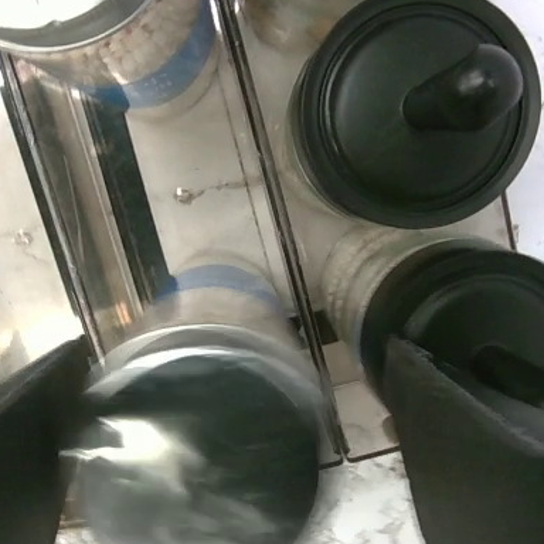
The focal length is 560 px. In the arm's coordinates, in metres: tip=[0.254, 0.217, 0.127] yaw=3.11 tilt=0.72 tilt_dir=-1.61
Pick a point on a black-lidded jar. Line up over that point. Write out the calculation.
Black-lidded jar: pixel (411, 128)
Where the gripper would land: (237, 355)
Error right in the picture: about 0.044 m
Error up in the picture: about 0.059 m
Picture right, in the arm's axes = (cos(yaw), sin(yaw)) = (cos(3.11), sin(3.11)) = (-1.000, 0.032)
Picture up, in the arm's axes = (-sin(yaw), cos(yaw)) = (-0.032, -1.000)
Move = error right * picture right + error up * picture up = 0.044 * (-1.000, 0.032) + 0.059 * (-0.032, -1.000) = (-0.046, -0.058) m
New position = tip + move = (0.254, 0.217) + (-0.046, -0.058) = (0.208, 0.159) m
Length of the move = sqrt((-0.046)^2 + (-0.058)^2) = 0.074 m
Lined up already (within 0.02 m)? 0.074 >= 0.02, so no
